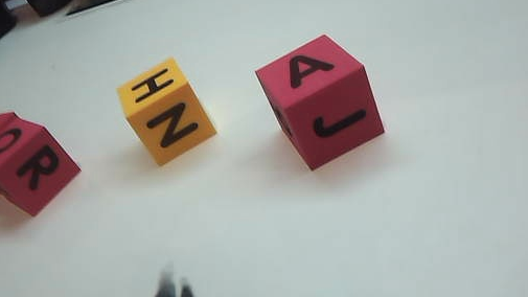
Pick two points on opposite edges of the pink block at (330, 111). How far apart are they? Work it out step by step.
True size: about 7.0 cm
Edge pixels: (297, 48), (350, 149)
Apparent size = sqrt((350 - 297)^2 + (149 - 48)^2) = 114 px
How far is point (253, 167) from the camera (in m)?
0.309
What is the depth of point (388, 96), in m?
0.308
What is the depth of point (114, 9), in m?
0.691
